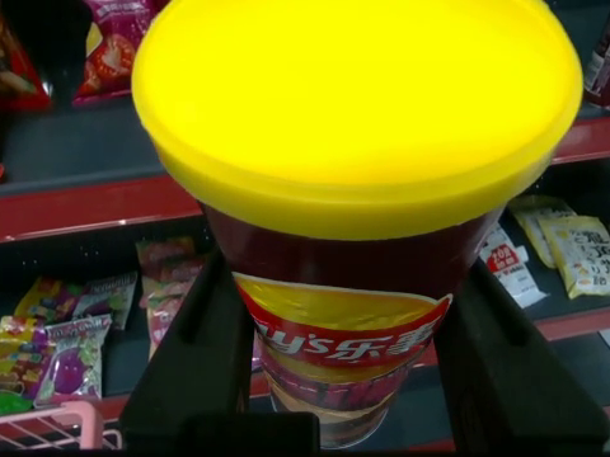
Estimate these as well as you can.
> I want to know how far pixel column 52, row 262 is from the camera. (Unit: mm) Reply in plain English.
Pixel column 52, row 262 has a depth from the camera of 809 millimeters.
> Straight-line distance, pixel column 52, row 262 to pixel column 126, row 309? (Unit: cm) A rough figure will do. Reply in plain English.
Measured point to point, pixel column 52, row 262 and pixel column 126, row 309 are 20 centimeters apart.
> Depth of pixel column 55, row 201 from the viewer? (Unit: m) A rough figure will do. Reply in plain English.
Along the camera's viewing axis, pixel column 55, row 201 is 0.35 meters out.
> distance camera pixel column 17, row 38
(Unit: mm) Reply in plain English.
The camera is separated from pixel column 17, row 38 by 489 millimeters.
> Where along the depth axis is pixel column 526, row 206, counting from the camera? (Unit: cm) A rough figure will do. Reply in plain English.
The z-distance from the camera to pixel column 526, row 206 is 88 centimeters.
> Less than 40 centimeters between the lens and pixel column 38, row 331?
No
